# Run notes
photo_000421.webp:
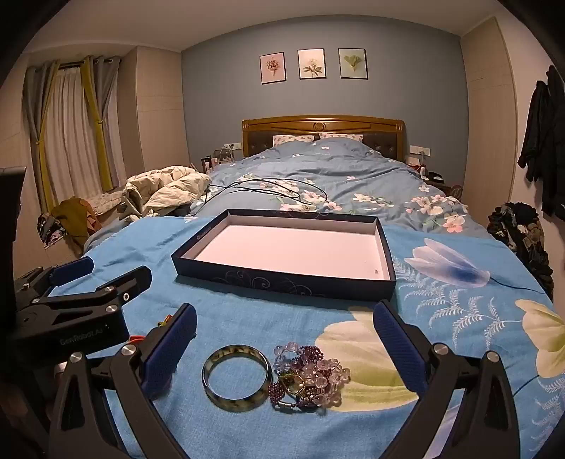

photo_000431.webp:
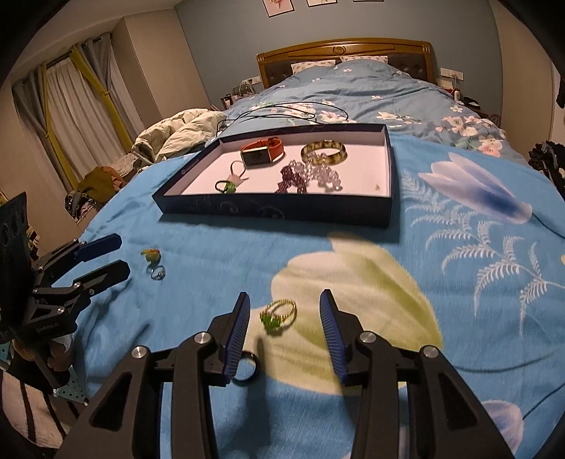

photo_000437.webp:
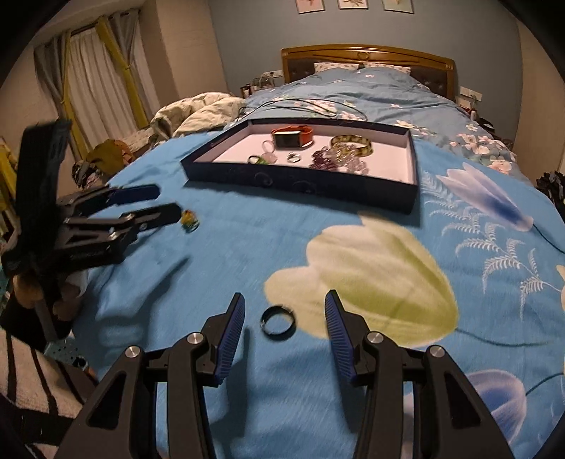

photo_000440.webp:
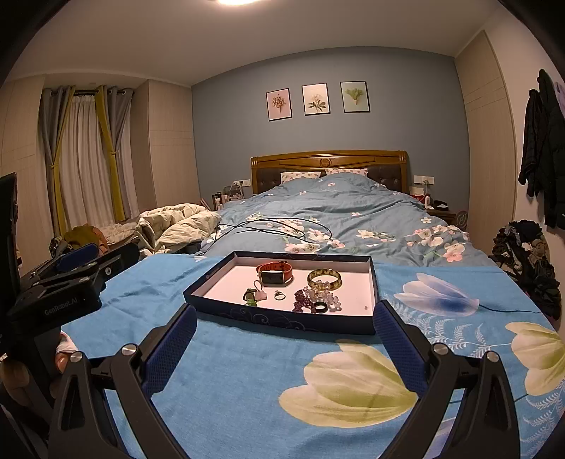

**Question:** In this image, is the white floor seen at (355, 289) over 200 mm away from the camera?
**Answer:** yes

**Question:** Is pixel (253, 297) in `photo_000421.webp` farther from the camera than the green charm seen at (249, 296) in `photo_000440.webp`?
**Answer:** no

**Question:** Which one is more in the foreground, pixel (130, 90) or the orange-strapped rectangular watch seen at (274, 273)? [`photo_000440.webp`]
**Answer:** the orange-strapped rectangular watch seen at (274, 273)

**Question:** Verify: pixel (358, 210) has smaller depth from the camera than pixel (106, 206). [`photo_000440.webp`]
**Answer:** yes

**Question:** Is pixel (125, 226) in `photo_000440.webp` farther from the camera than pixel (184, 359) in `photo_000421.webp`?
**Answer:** yes

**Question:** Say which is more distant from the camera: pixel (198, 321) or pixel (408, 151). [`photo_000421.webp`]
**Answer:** pixel (408, 151)

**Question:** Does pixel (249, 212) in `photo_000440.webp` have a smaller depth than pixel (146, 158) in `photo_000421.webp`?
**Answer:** yes

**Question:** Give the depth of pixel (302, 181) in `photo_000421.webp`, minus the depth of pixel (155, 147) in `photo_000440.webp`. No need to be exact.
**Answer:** -1095 mm

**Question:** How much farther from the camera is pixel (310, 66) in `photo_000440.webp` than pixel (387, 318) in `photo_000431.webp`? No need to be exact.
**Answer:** 1780 mm

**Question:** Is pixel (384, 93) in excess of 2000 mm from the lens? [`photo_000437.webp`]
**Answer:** no

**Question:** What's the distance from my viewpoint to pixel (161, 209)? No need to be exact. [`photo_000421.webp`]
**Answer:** about 787 mm

